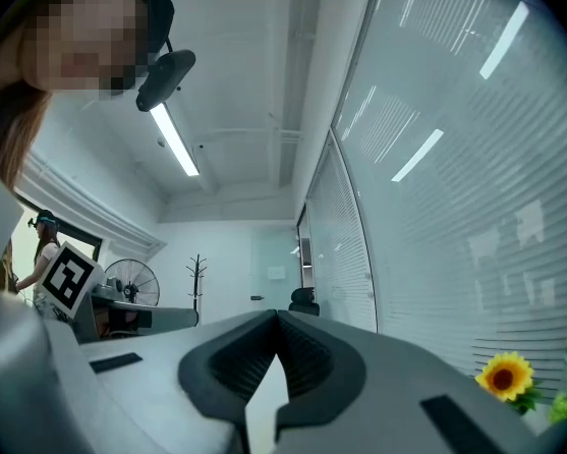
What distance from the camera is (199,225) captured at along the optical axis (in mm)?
2805

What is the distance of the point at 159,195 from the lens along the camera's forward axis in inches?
111.34

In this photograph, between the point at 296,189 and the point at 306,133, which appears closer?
the point at 306,133

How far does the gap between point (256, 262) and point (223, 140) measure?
2.052m

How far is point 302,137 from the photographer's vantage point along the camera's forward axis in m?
2.034

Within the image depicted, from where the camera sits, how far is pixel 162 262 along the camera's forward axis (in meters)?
2.436

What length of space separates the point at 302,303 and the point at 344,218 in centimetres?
86.7

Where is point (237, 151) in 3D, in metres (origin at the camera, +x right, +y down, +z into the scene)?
(-0.798, -1.344, 2.521)

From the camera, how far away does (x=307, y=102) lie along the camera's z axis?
1.640 m

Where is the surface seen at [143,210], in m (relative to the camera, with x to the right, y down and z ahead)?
(-2.728, -0.368, 2.370)

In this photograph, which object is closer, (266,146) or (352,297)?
(352,297)

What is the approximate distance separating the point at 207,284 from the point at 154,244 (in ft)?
4.971

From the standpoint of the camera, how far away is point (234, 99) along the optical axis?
167.1 cm

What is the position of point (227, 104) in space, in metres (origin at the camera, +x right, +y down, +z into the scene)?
(-0.743, -1.671, 1.720)

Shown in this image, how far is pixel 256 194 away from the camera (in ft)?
10.630

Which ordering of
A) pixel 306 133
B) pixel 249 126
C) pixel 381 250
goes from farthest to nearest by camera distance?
pixel 249 126 > pixel 306 133 > pixel 381 250

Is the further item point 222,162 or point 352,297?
point 222,162

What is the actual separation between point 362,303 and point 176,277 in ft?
9.428

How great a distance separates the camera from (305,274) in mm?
2453

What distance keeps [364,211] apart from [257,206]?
2.560m

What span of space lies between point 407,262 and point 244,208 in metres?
2.931

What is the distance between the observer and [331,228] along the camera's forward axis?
1.259 m

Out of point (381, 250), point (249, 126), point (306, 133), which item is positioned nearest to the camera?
point (381, 250)
